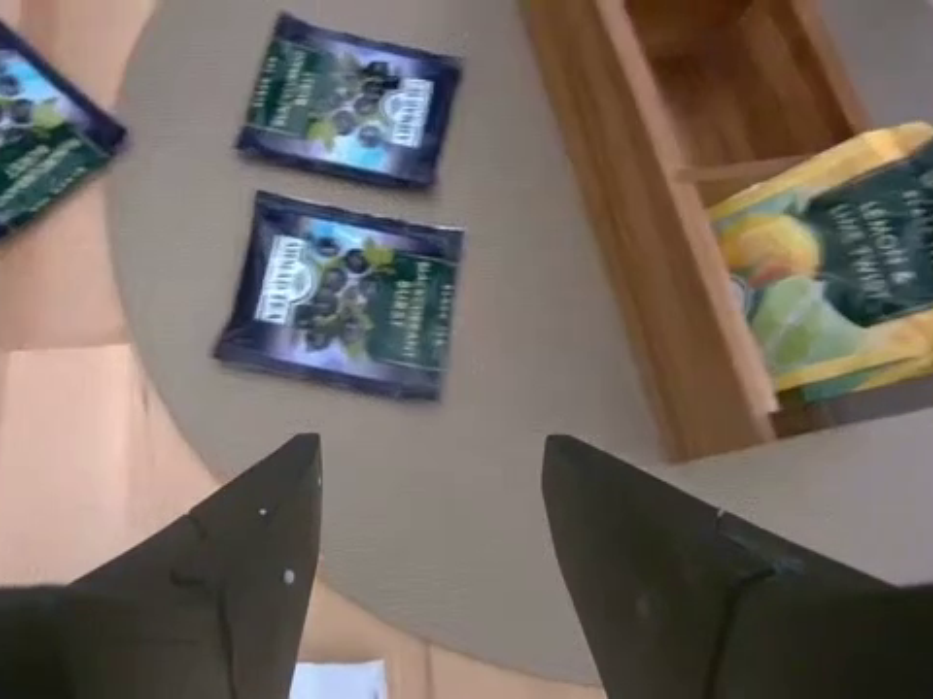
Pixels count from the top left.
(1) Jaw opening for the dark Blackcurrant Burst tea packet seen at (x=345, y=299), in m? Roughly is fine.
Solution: It's about 0.07 m across.
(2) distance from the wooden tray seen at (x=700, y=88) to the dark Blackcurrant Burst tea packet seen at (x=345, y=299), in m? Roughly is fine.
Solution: They're about 0.17 m apart.
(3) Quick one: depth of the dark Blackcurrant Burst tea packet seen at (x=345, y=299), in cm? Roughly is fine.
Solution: About 22 cm.
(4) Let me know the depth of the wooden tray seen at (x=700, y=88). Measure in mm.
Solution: I'd say 250 mm.
